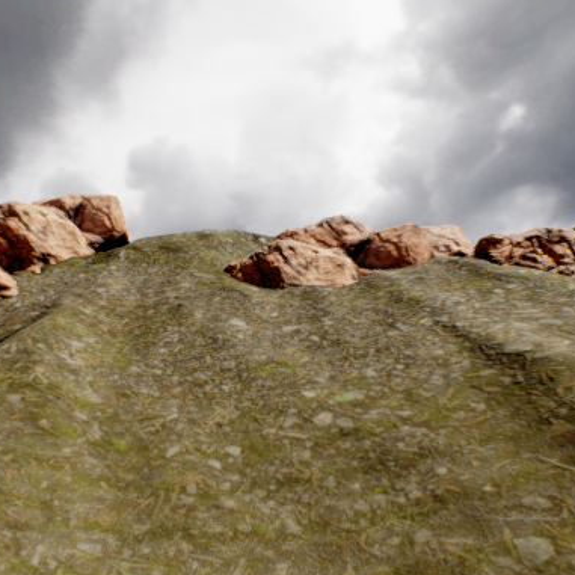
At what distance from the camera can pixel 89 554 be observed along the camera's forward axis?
18.6 metres

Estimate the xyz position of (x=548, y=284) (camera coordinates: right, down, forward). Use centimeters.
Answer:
(2258, -11, 4452)

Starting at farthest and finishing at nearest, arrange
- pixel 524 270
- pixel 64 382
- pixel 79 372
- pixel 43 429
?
pixel 524 270 → pixel 79 372 → pixel 64 382 → pixel 43 429

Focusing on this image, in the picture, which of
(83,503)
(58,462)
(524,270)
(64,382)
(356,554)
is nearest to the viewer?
(356,554)

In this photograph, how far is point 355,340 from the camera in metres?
39.5

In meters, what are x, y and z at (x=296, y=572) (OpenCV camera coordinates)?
(0.28, 10.92, 18.19)

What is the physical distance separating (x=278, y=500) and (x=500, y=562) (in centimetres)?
943

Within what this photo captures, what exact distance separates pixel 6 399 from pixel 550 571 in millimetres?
28724

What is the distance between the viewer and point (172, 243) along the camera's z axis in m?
77.3

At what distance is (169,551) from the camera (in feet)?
63.6

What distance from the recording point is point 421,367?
32870mm

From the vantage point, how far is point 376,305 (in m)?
45.8

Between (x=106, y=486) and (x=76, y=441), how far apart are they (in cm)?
435

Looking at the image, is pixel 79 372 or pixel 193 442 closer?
pixel 193 442

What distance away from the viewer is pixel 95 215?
76967 mm

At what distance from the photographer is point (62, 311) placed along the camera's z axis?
4728 centimetres

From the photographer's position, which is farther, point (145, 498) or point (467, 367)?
point (467, 367)

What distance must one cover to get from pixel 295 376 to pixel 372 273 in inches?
1026

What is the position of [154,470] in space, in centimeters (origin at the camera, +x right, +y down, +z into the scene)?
(-719, 985, 2505)

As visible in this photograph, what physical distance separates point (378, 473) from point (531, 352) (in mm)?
13380

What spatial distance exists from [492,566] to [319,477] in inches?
341

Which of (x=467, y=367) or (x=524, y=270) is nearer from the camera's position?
(x=467, y=367)

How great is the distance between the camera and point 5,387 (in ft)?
96.9
